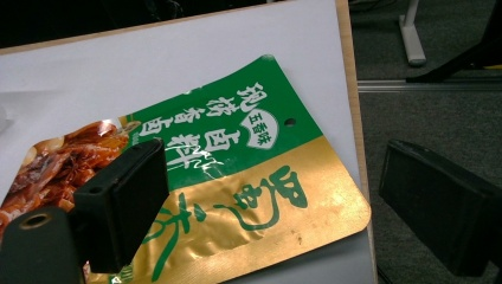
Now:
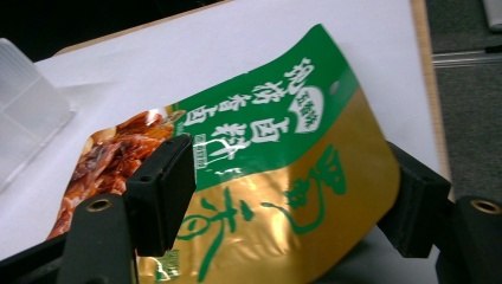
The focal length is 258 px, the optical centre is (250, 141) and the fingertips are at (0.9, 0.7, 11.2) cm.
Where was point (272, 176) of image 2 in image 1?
[224, 182]
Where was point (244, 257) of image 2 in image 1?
[197, 254]
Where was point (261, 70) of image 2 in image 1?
[214, 86]
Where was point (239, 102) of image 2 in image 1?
[194, 115]
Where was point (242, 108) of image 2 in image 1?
[196, 120]
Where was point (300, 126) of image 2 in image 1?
[252, 140]
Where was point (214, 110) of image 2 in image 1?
[170, 122]
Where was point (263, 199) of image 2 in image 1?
[215, 202]
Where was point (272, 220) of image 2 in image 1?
[224, 220]
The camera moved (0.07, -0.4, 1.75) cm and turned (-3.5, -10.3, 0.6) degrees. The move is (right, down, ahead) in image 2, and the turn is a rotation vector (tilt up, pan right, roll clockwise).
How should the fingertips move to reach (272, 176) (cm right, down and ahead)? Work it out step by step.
Same point in image 1: (224, 182)
Lens distortion: small
Corrected for the turn = (224, 182) rotated by (3.5, 10.3, -0.6) degrees = (271, 166)
Parallax in y = 166 − 176 = -10 px
Pixels from centre = 166 − 141 = 25 px
Depth = (focal length × move down − pixels from centre × move ahead) / parallax = (258 × (-0.4) − 25 × 1.75) / (-10) = (-103.2 − 43.75) / (-10) = -146.95 / (-10) = 14.7 cm
Right of the camera = (x − centre x) × depth / focal length = (272 − 250) × 14.7 / 258 = 1.3 cm
Down from the camera = (y − centre y) × depth / focal length = (176 − 141) × 14.7 / 258 = 2.0 cm
Offset = (right, down, depth) − fingertips = (1.3, 2.0, 14.7) − (0.9, 0.7, 11.2) = (0.4, 1.3, 3.5) cm
Is that point where the fingertips would close? no
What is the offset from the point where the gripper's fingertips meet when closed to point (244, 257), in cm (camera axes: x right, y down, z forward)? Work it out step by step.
Same point in image 1: (197, 254)
Lens distortion: small
Corrected for the turn = (197, 254) rotated by (3.5, 10.3, -0.6) degrees = (246, 234)
Parallax in y = 234 − 257 = -23 px
Pixels from centre = 234 − 141 = 93 px
Depth = (focal length × move down − pixels from centre × move ahead) / parallax = (258 × (-0.4) − 93 × 1.75) / (-23) = (-103.2 − 162.75) / (-23) = -265.95 / (-23) = 11.6 cm
Right of the camera = (x − centre x) × depth / focal length = (244 − 250) × 11.6 / 258 = -0.3 cm
Down from the camera = (y − centre y) × depth / focal length = (257 − 141) × 11.6 / 258 = 5.2 cm
Offset = (right, down, depth) − fingertips = (-0.3, 5.2, 11.6) − (0.9, 0.7, 11.2) = (-1.2, 4.5, 0.4) cm
Is that point where the fingertips would close? no
